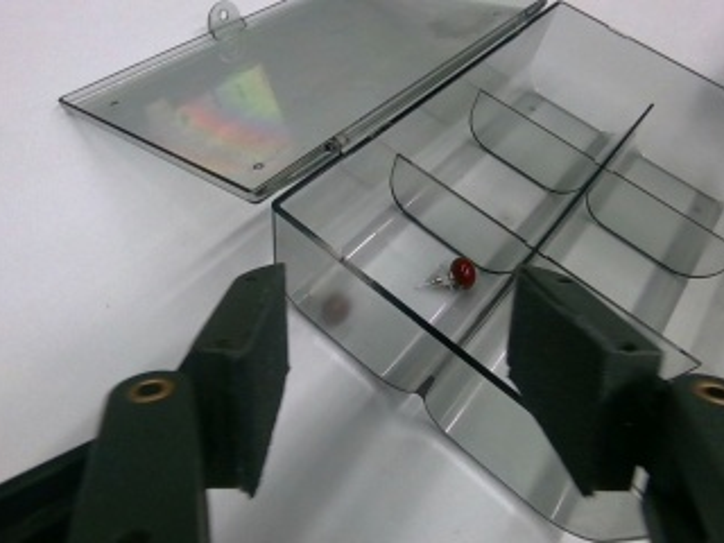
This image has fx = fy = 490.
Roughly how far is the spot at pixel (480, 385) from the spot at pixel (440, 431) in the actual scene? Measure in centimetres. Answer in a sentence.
The distance separating the spot at pixel (480, 385) and the spot at pixel (440, 431) is roughly 4.3 cm.
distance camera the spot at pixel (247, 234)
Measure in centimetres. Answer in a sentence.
Measured from the camera, the spot at pixel (247, 234) is 18.3 cm away.
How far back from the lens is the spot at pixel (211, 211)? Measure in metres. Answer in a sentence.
In this image, the depth of the spot at pixel (211, 211) is roughly 0.187 m.
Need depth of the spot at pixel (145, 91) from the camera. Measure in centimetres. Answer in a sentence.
The spot at pixel (145, 91) lies at roughly 21.8 cm from the camera.
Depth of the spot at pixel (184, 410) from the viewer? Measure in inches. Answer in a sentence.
The estimated depth of the spot at pixel (184, 410) from the camera is 2.4 in.
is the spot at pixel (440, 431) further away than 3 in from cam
yes
